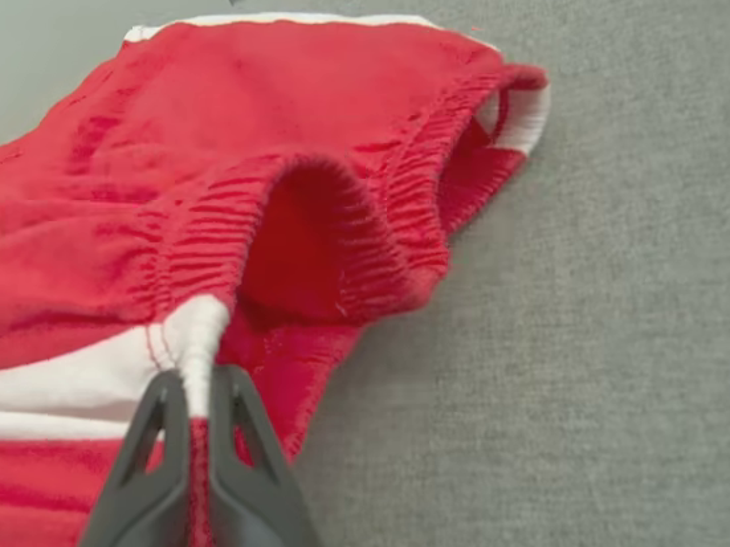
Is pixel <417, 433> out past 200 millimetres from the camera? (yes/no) no
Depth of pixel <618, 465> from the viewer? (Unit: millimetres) approximately 155 millimetres
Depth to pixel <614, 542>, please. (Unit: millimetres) approximately 146 millimetres
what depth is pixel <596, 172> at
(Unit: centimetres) approximately 20.7 centimetres
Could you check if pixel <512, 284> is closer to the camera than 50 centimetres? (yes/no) yes
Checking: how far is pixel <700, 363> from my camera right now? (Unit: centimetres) approximately 16.4 centimetres
